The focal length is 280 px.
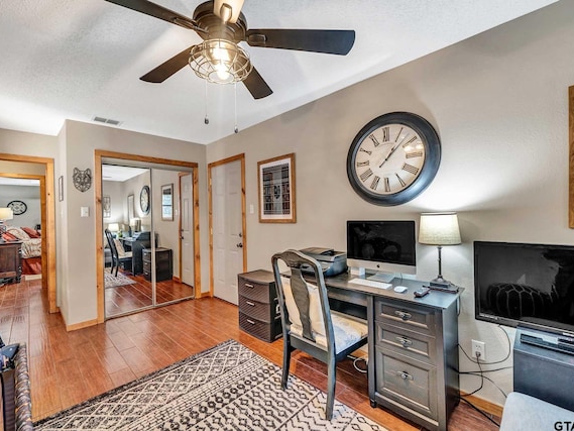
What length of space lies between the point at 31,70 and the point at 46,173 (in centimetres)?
218

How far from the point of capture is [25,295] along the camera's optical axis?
466cm

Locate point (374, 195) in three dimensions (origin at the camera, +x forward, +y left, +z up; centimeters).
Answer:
(239, -75, 17)

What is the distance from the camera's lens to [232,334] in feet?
9.92

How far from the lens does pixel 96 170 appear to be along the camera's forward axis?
3.39m

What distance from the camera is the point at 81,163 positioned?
3280mm

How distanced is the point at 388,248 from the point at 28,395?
2089 millimetres

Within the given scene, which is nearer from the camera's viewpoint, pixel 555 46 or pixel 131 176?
pixel 555 46

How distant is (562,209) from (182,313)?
387 centimetres

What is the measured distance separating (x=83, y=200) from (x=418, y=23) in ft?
12.4

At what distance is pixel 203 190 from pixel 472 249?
3670 millimetres

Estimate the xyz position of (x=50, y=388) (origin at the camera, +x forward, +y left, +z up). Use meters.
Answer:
(2.11, 1.83, -1.34)

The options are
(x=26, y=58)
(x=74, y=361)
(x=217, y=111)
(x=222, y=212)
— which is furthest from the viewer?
(x=222, y=212)

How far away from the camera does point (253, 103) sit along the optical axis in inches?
118

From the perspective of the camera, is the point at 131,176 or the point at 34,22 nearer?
the point at 34,22

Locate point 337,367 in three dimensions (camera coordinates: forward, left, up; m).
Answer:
(2.44, -0.44, -1.34)

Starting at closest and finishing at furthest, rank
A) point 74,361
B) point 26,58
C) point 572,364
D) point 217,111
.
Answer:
1. point 572,364
2. point 26,58
3. point 74,361
4. point 217,111

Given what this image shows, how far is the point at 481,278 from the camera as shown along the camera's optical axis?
1719 mm

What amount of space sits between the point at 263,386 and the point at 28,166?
539 centimetres

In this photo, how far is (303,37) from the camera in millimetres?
1410

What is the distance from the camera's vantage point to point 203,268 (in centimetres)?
439

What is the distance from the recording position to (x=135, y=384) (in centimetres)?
215

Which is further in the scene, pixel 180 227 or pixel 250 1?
pixel 180 227
